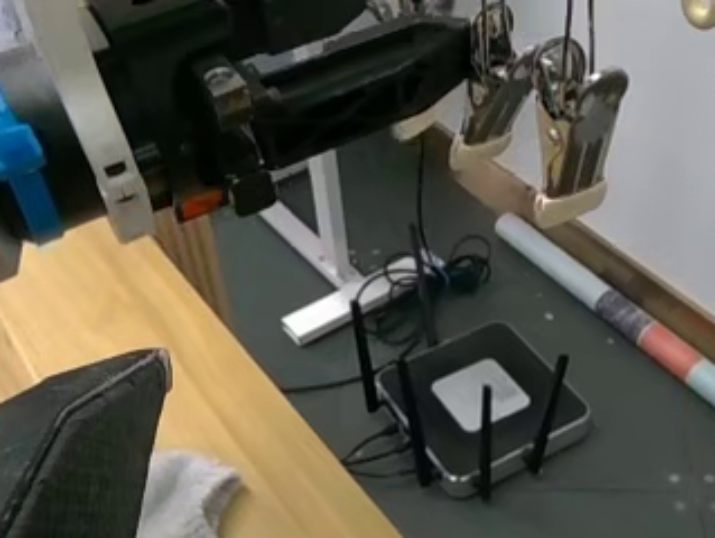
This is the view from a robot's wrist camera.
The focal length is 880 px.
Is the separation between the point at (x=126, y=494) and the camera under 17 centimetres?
Yep
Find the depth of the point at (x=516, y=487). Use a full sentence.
The range from the camera to the point at (x=516, y=487) is 110.2 centimetres.
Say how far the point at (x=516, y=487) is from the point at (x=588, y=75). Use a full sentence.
The point at (x=516, y=487) and the point at (x=588, y=75) sit about 95.7 centimetres from each other.
